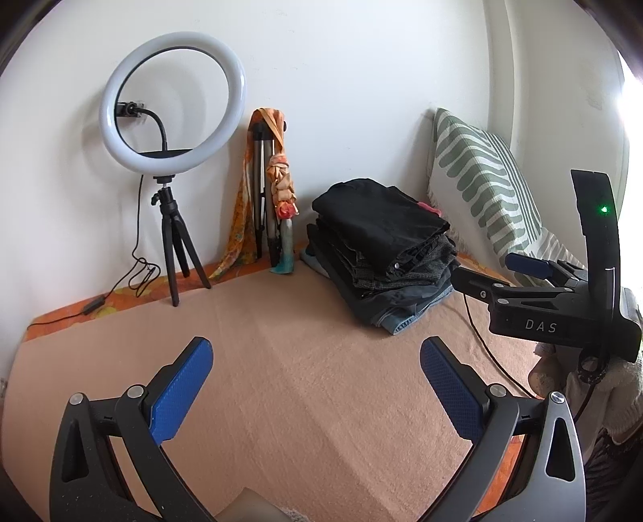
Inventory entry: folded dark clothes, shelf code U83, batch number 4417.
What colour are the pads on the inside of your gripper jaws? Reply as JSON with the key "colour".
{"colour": "blue"}

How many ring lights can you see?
There is one ring light.

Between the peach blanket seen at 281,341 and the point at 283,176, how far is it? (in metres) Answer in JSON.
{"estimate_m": 0.275}

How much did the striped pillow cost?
I can't tell from the photo.

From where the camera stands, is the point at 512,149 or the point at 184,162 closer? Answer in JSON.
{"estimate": "point at 184,162"}

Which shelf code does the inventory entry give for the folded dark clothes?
Shelf code U83.

